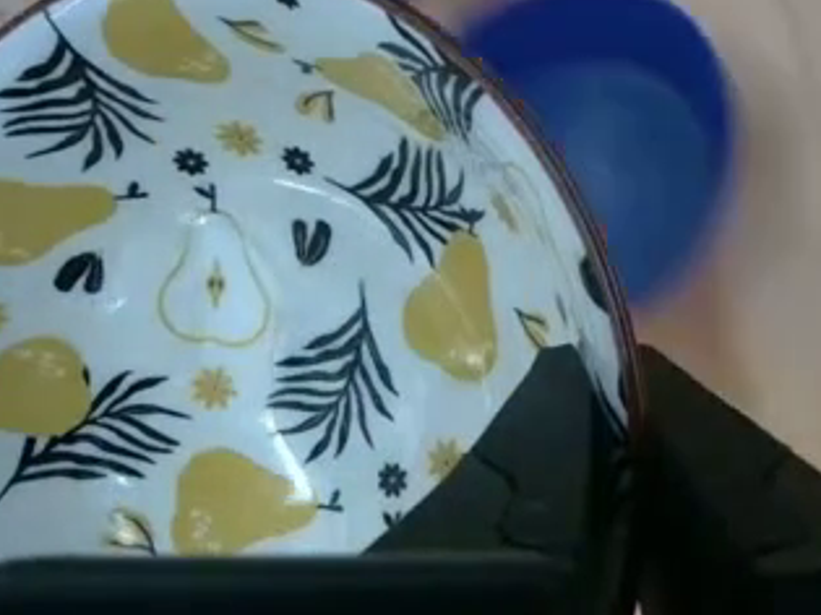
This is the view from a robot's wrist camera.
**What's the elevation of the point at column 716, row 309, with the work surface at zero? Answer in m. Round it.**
0.00

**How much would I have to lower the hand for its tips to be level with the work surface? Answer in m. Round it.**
0.18

